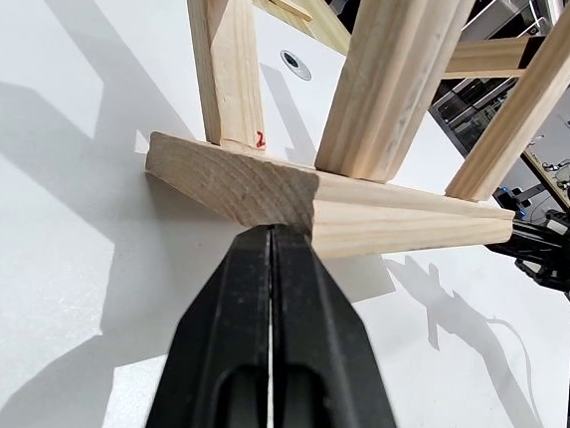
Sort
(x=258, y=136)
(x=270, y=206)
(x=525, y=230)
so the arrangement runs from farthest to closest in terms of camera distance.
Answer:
(x=525, y=230)
(x=258, y=136)
(x=270, y=206)

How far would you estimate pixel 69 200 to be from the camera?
14.8 cm

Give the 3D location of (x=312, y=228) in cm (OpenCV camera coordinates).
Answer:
(0.8, 0.4, 8.9)

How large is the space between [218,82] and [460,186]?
0.161 metres

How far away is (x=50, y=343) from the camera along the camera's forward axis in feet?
0.376

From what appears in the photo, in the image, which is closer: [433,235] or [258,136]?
[433,235]

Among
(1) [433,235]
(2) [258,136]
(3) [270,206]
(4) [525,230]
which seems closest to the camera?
(3) [270,206]

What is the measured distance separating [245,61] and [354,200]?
4.39 inches

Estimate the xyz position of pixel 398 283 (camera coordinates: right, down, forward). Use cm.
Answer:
(11.3, 6.9, 30.3)

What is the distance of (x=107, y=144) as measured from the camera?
0.181 metres

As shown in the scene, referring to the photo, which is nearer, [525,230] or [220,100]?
[220,100]

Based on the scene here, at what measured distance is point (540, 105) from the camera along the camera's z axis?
0.181 m

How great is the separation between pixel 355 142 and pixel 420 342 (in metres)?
0.243

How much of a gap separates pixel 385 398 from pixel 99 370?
0.394ft

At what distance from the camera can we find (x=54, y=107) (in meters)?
0.172

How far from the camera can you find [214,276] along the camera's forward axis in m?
0.068

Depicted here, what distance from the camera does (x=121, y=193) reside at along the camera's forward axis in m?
0.168

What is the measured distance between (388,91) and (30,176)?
165 mm

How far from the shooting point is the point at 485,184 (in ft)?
0.631

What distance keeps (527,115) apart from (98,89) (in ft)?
0.877

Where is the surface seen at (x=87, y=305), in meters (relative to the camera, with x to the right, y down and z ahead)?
(-0.088, 0.040, 0.129)

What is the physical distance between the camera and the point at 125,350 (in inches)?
5.08

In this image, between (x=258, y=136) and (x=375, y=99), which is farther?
(x=258, y=136)
